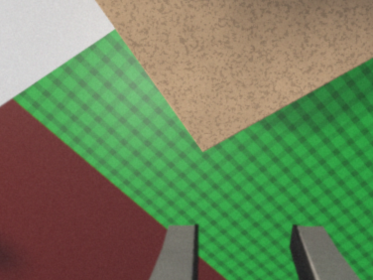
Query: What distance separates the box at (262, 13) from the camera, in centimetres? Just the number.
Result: 16.5
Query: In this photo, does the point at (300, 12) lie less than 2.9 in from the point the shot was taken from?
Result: No.
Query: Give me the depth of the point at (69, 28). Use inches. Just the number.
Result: 8.8
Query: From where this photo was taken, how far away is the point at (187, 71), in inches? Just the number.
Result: 7.1
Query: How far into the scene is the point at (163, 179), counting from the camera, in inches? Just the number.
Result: 10.6
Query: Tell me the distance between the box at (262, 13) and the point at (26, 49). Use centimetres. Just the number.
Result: 15.7
